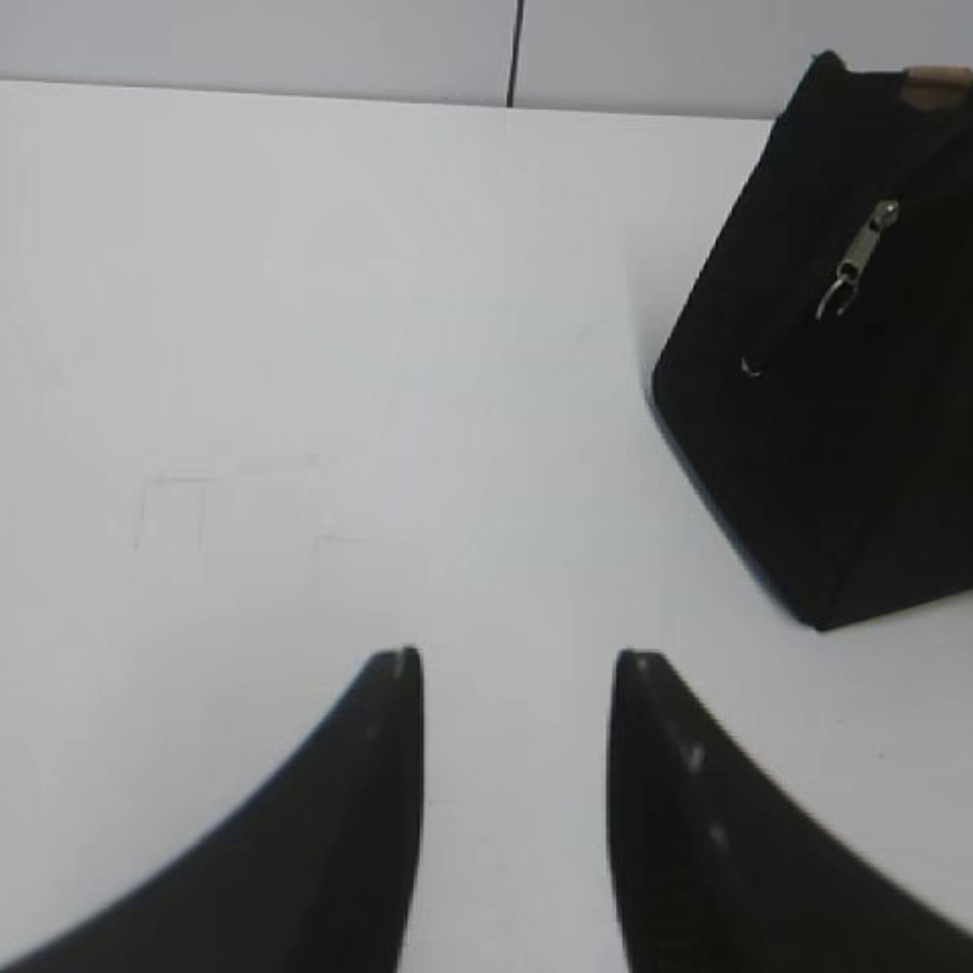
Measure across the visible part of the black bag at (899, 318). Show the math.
Physical size ≈ 20.5 cm
Edge pixels: (899, 73), (899, 607)
Apparent size = 607 - 73 = 534 px
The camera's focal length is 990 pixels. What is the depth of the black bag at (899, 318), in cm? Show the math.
Distance = focal length * physical size / apparent size = 990 * 20.5 / 534 = 38.0 cm
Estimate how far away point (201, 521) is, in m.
0.446
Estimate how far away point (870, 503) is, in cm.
37.5
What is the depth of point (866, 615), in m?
0.412
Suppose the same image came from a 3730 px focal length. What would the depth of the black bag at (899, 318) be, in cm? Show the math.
Distance = focal length * physical size / apparent size = 3730 * 20.5 / 534 = 143.2 cm
